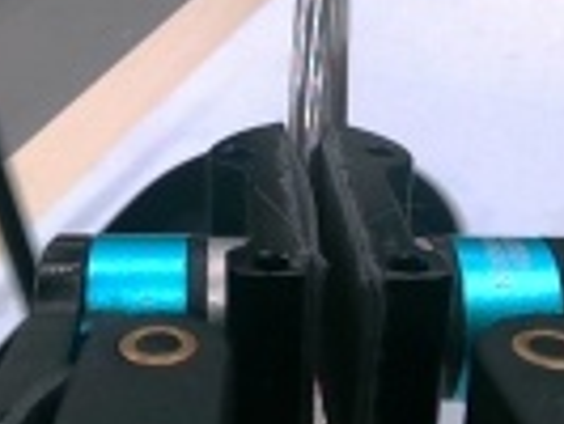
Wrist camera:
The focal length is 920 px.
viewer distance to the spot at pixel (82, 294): 89 millimeters.
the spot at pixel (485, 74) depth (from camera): 513 millimeters.
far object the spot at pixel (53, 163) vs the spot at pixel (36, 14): The spot at pixel (36, 14).
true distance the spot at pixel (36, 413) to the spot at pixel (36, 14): 2072 millimeters.
